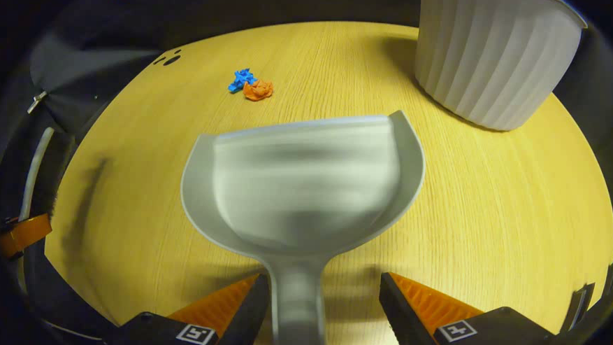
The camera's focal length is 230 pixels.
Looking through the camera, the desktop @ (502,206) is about 6.1 inches away.
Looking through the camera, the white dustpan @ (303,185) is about 7.6 inches away.
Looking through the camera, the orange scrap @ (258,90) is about 10.3 inches away.
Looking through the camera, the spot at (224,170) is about 8.3 inches away.
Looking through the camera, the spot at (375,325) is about 4.9 inches away.
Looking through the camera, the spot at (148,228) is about 7.6 inches away.
